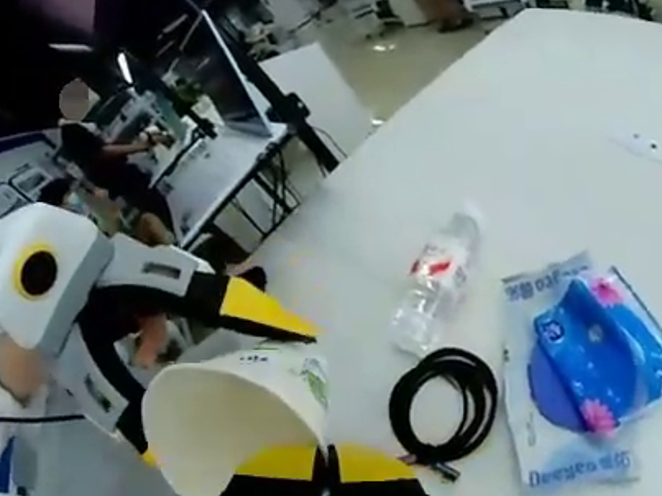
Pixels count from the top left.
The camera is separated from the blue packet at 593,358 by 21.9 cm.
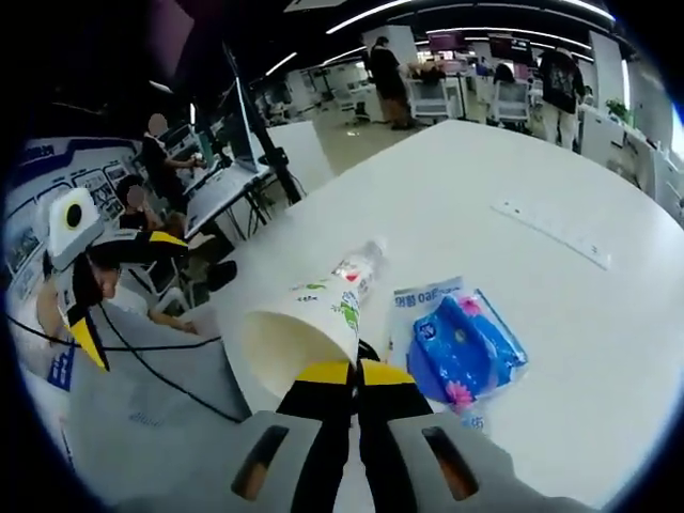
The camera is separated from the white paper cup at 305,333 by 10.6 cm.
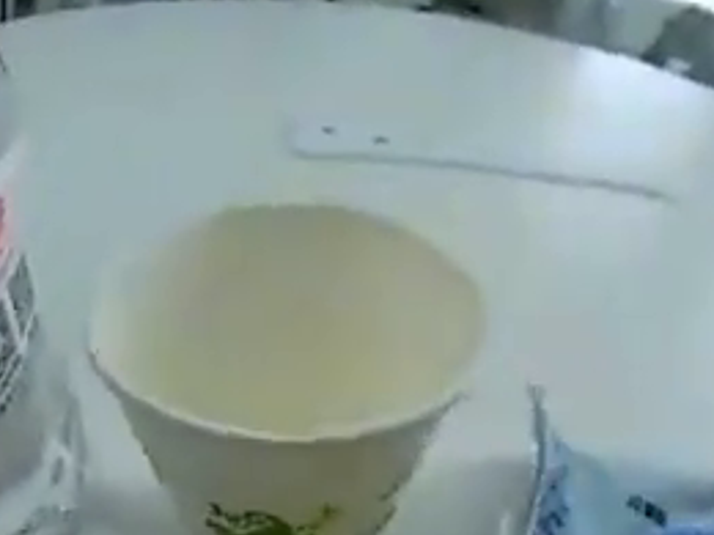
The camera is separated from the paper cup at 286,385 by 14.3 cm.
